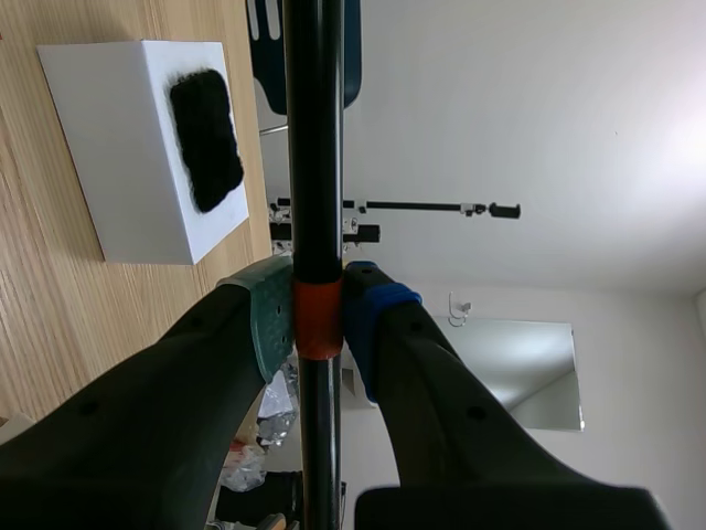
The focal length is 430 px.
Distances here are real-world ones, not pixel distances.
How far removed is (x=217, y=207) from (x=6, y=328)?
0.16 m

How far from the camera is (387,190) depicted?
1948 millimetres

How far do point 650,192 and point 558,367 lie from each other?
1.21 metres

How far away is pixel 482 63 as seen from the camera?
4.352 ft

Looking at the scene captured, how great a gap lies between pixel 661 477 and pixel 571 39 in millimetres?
2274

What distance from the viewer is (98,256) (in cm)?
32.5

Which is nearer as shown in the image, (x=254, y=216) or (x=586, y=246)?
(x=254, y=216)

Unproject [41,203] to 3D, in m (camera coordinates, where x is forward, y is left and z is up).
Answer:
(0.277, 0.207, 0.038)

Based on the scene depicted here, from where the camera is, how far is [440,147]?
166.8 cm

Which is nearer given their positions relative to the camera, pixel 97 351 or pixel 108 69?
pixel 108 69

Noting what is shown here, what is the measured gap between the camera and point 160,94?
0.883 feet

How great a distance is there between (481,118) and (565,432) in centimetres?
186.0

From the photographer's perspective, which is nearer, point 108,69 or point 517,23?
point 108,69

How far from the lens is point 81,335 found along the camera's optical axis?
312 millimetres

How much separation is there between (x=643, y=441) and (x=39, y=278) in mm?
2867

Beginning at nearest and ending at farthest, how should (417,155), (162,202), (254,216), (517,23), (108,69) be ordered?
1. (108,69)
2. (162,202)
3. (254,216)
4. (517,23)
5. (417,155)

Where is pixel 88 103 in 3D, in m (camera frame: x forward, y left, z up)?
(0.273, 0.174, 0.102)

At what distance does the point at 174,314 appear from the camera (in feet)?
1.42

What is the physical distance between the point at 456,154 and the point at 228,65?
129.7 cm

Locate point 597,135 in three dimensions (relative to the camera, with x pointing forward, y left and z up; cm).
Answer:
(153.8, -85.4, 45.7)

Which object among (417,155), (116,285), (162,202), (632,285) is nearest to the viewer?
(162,202)

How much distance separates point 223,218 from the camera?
35.8 centimetres

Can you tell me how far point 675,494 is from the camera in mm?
2211
